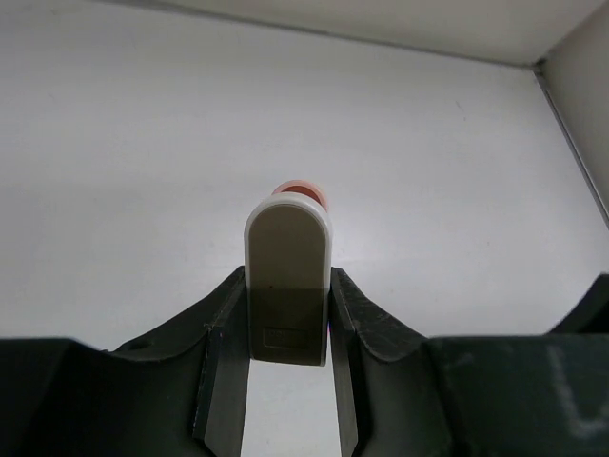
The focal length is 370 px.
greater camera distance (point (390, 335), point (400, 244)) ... point (400, 244)
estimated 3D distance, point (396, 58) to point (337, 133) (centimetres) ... 23.4
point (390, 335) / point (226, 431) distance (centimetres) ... 5.2
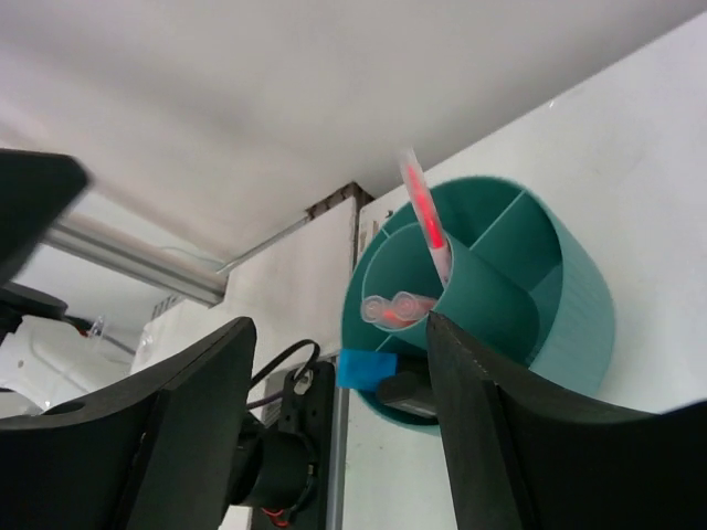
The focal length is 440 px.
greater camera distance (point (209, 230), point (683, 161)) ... point (209, 230)
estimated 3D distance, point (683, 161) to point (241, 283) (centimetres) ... 53.9
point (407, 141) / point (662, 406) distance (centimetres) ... 33.3
